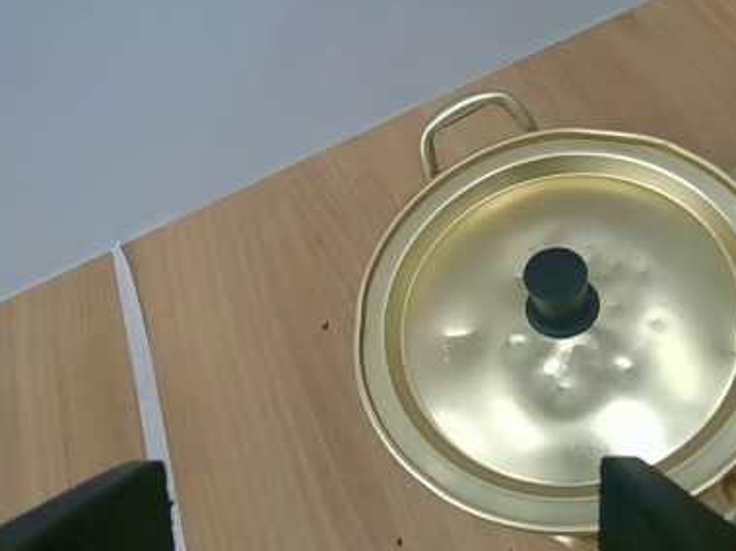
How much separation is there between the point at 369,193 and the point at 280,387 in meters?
0.123

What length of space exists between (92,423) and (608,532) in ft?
1.225

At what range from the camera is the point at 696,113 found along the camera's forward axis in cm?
39.5

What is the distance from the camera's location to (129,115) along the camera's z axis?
41.0 centimetres

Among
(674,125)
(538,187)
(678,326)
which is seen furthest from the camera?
(674,125)

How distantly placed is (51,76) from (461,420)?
0.256 metres

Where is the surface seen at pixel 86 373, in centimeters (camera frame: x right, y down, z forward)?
(-15.7, 5.6, 44.6)

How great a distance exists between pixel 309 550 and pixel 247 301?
14.4 centimetres

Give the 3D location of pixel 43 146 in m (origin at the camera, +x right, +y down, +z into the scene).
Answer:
(-0.165, -0.066, 0.411)

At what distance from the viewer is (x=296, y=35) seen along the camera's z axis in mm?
399

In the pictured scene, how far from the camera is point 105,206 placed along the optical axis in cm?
45.8

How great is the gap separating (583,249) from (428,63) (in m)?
0.190

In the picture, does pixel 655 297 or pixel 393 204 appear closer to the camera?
pixel 655 297

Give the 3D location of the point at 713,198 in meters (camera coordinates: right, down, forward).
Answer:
(0.136, -0.031, 0.286)

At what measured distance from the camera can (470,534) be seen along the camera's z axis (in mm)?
329

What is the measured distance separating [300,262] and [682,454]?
24.5cm

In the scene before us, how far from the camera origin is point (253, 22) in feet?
1.265

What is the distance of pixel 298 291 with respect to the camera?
42.4 cm

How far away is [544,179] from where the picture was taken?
0.322 meters

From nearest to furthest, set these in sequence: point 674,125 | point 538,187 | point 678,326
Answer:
point 678,326 → point 538,187 → point 674,125

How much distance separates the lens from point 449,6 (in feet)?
1.344

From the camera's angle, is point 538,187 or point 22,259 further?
point 22,259

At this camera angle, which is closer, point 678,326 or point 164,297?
point 678,326
